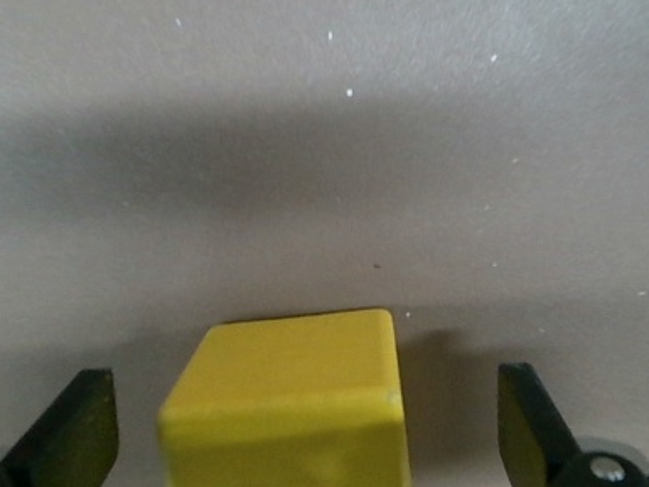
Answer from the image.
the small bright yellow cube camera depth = 13 cm
